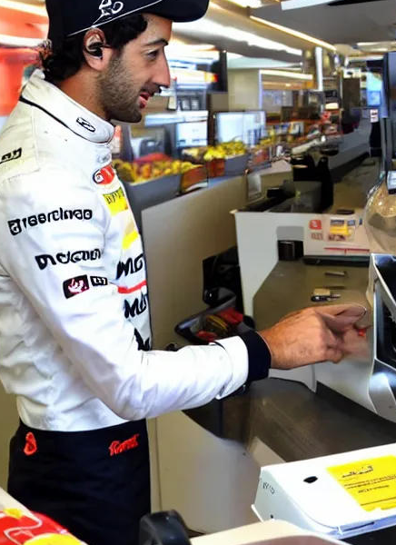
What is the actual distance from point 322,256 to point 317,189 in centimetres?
51

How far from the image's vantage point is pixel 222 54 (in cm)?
392

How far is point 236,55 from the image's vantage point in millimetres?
4042

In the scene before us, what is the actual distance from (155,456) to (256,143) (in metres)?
2.51

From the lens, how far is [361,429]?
1.25 metres

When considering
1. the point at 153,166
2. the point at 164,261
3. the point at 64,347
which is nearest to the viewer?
the point at 64,347

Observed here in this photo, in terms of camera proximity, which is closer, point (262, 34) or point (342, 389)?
point (342, 389)

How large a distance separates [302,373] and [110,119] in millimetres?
682

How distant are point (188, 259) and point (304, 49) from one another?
255 centimetres

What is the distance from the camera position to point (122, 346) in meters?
0.96

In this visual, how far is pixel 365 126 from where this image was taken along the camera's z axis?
13.1 feet

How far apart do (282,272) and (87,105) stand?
92cm

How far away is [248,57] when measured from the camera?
4146mm

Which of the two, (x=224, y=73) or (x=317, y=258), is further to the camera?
(x=224, y=73)

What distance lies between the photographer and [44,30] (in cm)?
276

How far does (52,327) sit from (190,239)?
149 cm

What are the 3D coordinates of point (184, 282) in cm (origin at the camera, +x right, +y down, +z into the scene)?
(-5, 4, 245)

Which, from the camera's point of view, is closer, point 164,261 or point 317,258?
point 317,258

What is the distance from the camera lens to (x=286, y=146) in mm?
4152

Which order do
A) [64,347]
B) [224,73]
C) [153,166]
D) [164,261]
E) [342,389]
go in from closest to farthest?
[64,347] → [342,389] → [164,261] → [153,166] → [224,73]

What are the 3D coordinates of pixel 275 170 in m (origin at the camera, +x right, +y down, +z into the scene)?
(0.35, -0.45, 3.02)

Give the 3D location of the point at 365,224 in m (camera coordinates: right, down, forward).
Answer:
(0.46, -0.13, 1.86)

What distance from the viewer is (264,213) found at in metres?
1.94
